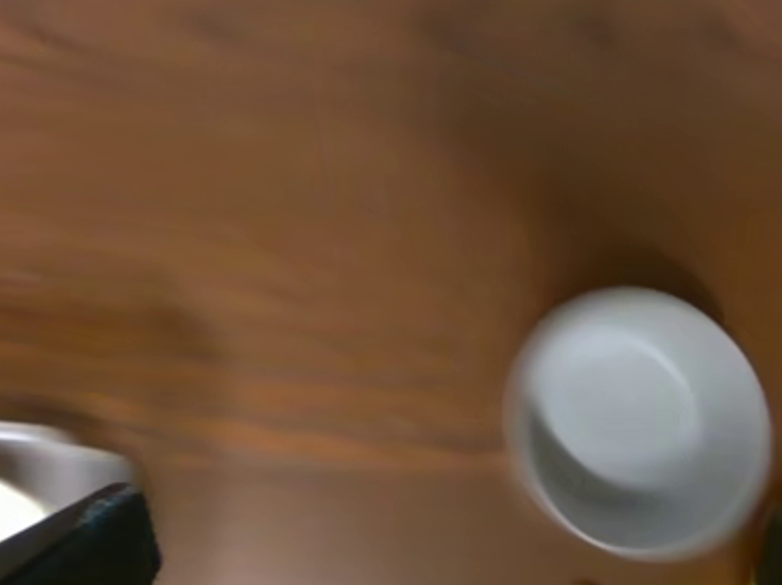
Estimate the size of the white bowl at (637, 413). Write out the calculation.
True span ≈ 13.4 cm
Edge pixels: (638, 289), (638, 558)
Span in the image = 558 − 289 = 269 px
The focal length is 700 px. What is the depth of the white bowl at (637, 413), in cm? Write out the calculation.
Depth = focal length × true span / span in the image = 700 × 13.4 / 269 = 34.9 cm
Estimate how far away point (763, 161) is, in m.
0.396
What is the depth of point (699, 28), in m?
0.408
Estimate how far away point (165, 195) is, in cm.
36.5
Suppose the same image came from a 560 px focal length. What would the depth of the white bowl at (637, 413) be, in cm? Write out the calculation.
Depth = focal length × true span / span in the image = 560 × 13.4 / 269 = 27.9 cm
